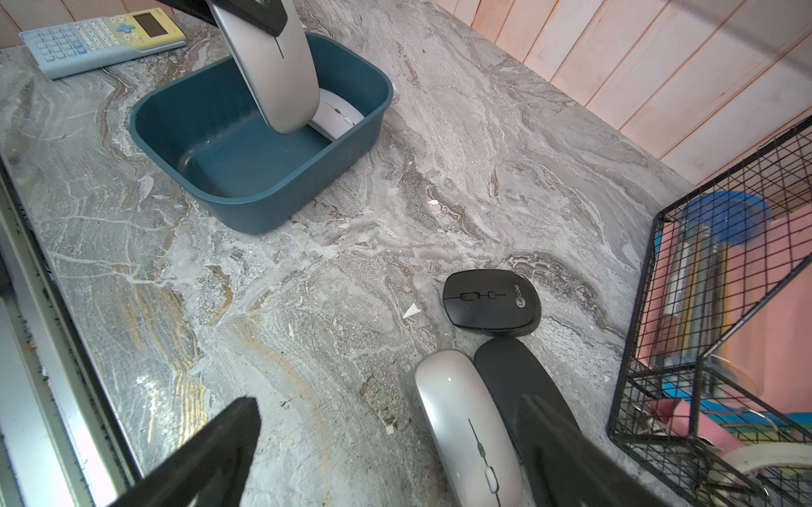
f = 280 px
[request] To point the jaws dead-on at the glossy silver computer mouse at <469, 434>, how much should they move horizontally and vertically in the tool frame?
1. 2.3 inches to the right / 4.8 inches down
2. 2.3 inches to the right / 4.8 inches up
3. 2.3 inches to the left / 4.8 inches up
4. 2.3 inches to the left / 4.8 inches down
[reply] 1
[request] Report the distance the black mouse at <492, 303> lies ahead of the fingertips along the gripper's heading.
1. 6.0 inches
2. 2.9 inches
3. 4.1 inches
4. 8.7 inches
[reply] 1
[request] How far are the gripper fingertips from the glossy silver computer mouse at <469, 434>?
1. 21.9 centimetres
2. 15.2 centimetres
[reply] 2
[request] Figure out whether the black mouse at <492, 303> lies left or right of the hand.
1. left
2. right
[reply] 2
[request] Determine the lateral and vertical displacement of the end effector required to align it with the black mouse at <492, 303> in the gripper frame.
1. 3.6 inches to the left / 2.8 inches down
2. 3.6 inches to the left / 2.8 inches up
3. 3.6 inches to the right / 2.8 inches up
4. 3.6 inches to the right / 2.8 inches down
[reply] 4
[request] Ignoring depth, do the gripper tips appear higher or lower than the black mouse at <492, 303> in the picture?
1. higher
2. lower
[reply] 2
